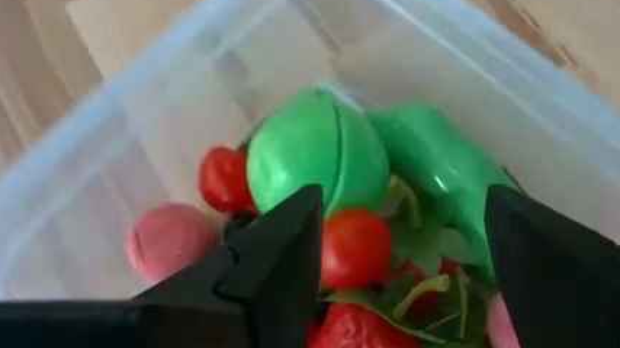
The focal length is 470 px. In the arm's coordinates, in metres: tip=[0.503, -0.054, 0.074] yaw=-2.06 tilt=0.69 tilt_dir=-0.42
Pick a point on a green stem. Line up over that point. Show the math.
Green stem: at (436, 283)
Where the gripper would land: (410, 235)
Offset right in the picture: about 0.008 m
Offset up in the picture: about -0.015 m
Picture right, in the arm's axes = (cos(yaw), sin(yaw)) = (cos(-2.06), sin(-2.06)) = (-0.470, -0.883)
Picture up, in the arm's axes = (-sin(yaw), cos(yaw)) = (0.883, -0.470)
Move = offset right * picture right + offset up * picture up = 0.008 * (-0.470, -0.883) + (-0.015) * (0.883, -0.470) = (-0.017, 0.000) m
New position = tip + move = (0.503, -0.054) + (-0.017, 0.000) = (0.486, -0.054) m
Distance to move = sqrt((-0.017)^2 + 0.000^2) = 0.017 m
Lined up already (within 0.02 m)? 0.017 < 0.02, so yes
